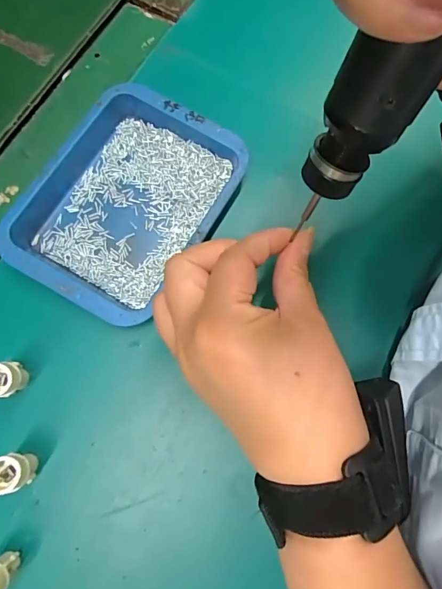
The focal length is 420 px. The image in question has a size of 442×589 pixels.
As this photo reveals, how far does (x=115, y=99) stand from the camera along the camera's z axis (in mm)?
305

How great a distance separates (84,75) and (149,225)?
144 millimetres

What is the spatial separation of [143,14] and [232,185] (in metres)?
0.190

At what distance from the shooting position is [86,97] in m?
0.330

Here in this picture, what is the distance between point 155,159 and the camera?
312 mm

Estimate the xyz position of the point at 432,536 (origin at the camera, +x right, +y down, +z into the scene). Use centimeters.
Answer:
(10.0, 11.4, 19.7)

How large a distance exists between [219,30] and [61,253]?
0.742 feet

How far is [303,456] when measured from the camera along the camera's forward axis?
0.590 feet

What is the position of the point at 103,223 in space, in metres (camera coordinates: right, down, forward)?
(-0.084, -0.052, 0.304)

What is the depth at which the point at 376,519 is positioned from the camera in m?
0.176

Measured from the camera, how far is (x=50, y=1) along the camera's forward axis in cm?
35.8

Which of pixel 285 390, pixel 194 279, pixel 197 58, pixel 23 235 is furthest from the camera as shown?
pixel 197 58

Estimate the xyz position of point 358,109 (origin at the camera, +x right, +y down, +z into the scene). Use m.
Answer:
(0.050, -0.068, 0.145)

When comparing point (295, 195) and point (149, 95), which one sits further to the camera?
point (295, 195)

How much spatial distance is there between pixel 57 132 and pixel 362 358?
28.7 cm

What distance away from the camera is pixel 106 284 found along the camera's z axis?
293mm

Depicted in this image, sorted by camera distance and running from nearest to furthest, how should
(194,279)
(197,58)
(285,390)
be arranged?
1. (285,390)
2. (194,279)
3. (197,58)

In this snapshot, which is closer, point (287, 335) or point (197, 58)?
point (287, 335)

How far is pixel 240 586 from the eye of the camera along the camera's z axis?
0.941 metres

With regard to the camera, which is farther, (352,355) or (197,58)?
(197,58)

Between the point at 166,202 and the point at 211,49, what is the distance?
0.143m

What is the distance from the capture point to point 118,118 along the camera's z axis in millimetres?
316

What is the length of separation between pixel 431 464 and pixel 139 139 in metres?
0.284
